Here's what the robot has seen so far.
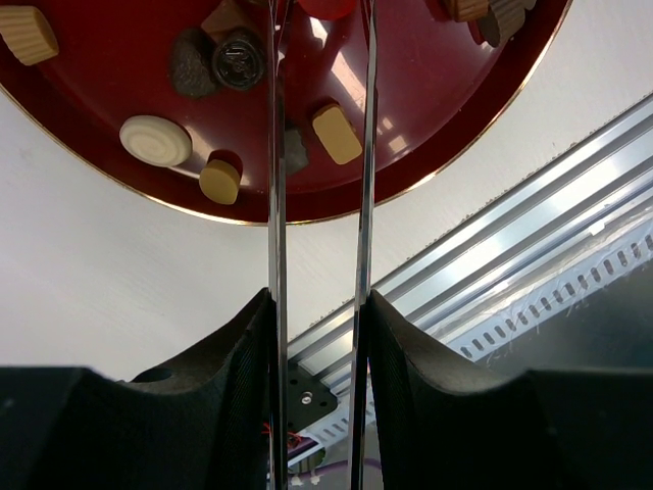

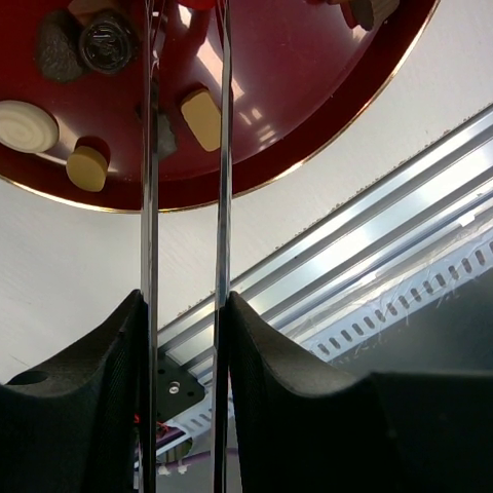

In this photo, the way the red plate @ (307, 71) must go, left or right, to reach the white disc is left.
